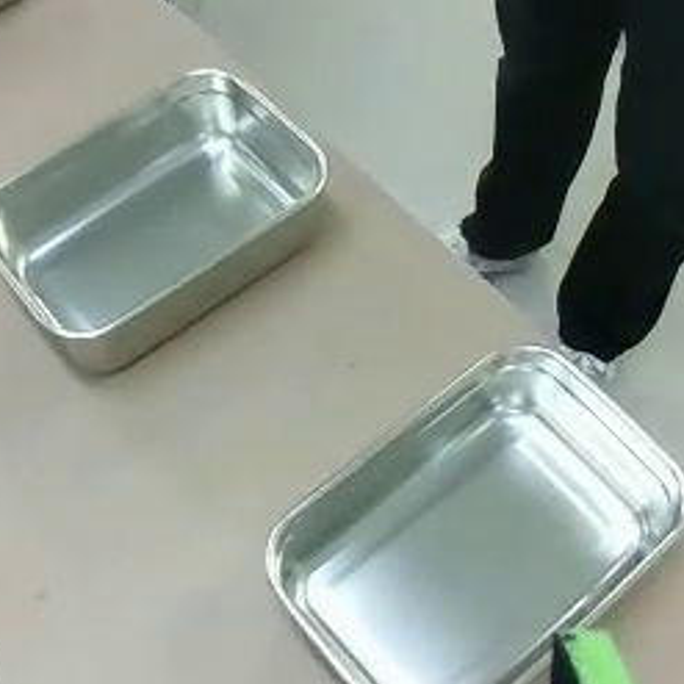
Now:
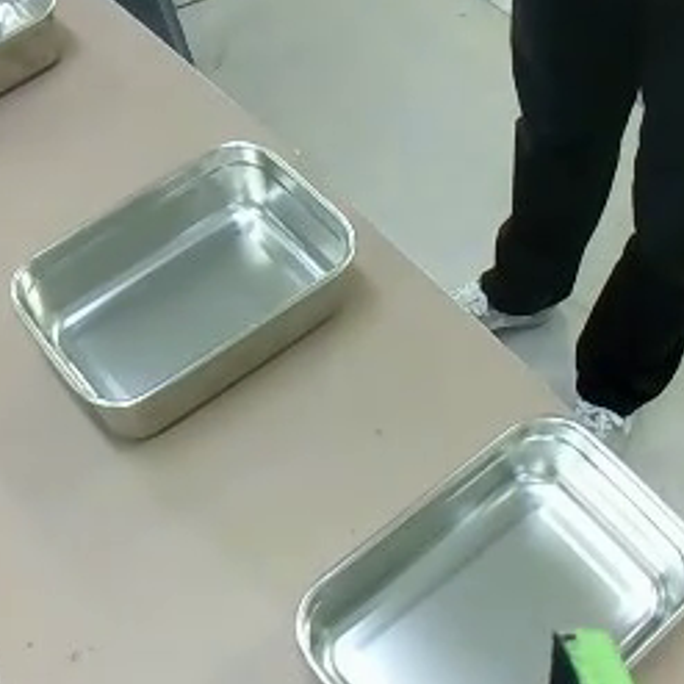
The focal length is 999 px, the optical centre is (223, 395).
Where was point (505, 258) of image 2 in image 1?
[486, 203]
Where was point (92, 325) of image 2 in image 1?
[59, 258]
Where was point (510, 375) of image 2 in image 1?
[486, 302]
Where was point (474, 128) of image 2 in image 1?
[455, 73]
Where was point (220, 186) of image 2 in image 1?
[188, 116]
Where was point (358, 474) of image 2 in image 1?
[331, 406]
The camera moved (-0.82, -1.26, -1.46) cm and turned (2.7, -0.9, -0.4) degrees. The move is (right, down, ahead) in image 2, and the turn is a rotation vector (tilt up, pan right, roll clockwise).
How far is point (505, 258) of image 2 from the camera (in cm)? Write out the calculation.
Match in image 1: (486, 203)
Lens distortion: too large to triangulate
Depth by eye ≈ 151.9 cm
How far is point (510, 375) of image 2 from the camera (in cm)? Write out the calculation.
Match in image 1: (486, 302)
Lens distortion: too large to triangulate
Depth by eye ≈ 56.9 cm
